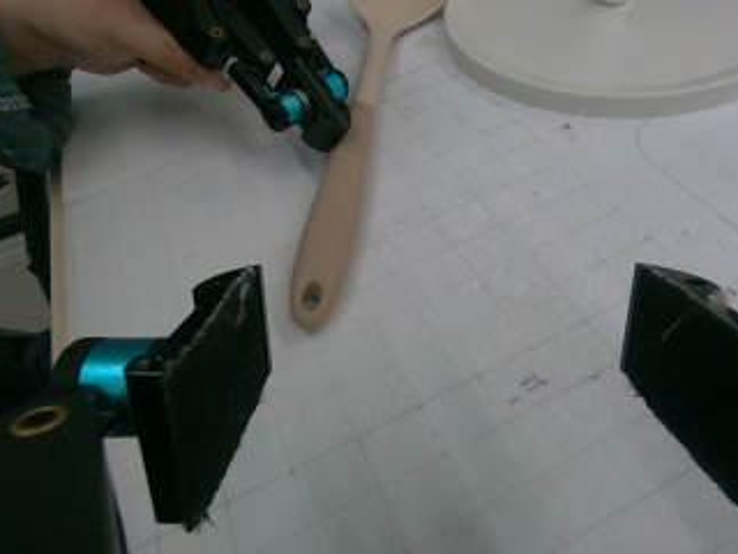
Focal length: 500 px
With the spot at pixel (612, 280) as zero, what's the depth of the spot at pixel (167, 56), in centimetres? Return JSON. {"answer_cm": 5.2}
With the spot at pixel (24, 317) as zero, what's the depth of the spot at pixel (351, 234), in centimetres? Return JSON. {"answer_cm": -91.7}
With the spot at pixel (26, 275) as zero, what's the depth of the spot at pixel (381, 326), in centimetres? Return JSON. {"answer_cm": -102.1}
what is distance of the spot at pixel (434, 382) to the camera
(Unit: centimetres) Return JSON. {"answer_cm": 18.2}
